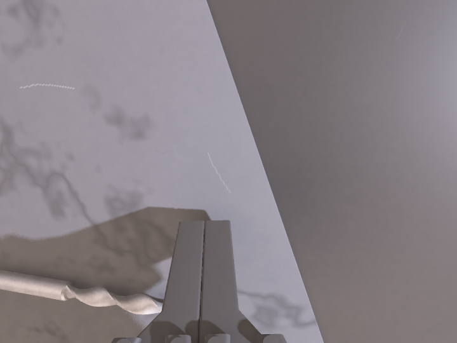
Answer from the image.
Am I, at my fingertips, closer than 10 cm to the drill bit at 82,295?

yes

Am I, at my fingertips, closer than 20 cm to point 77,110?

yes

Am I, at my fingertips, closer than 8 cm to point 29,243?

no

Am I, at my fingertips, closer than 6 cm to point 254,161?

yes

